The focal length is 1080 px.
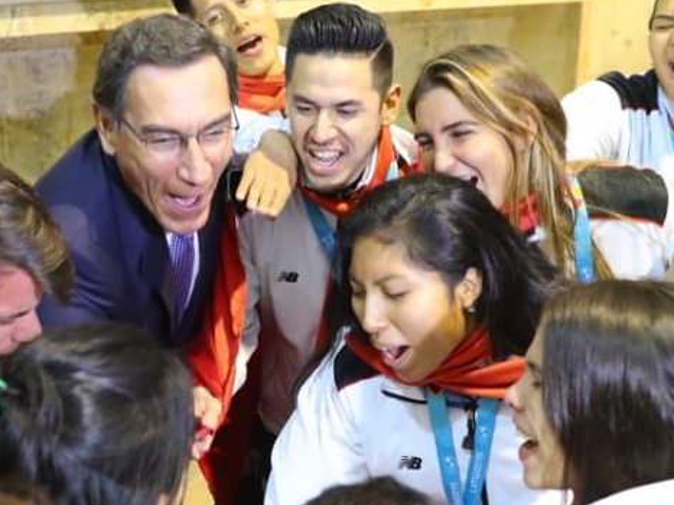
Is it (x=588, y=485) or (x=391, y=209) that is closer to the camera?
(x=588, y=485)

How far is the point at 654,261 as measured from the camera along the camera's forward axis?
117 inches

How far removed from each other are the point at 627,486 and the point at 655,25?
2471mm

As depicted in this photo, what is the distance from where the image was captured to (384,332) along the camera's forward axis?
2.15 meters

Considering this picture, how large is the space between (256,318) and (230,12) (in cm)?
117

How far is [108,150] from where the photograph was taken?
2661 mm

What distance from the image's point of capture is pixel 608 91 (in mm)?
3853

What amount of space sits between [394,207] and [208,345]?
0.82m

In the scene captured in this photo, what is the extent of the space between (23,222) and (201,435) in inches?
32.6

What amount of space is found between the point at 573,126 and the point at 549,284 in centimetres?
159

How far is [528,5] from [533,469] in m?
3.86

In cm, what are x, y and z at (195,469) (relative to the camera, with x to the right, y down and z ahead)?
(-60, 91, 447)

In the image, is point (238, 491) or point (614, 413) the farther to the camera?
point (238, 491)

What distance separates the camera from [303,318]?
9.38 ft

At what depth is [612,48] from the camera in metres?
5.48

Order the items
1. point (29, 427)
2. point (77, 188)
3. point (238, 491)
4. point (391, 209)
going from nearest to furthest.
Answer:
point (29, 427), point (391, 209), point (77, 188), point (238, 491)

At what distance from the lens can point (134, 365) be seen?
61.6 inches

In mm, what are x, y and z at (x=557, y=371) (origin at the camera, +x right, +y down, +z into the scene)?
(333, 183, 1697)

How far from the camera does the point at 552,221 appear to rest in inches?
107

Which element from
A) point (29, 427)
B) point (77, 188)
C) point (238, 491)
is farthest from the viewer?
point (238, 491)

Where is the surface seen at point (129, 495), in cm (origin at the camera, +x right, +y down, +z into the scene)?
(-30, 35, 150)

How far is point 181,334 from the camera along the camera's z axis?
110 inches

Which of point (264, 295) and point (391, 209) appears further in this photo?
point (264, 295)
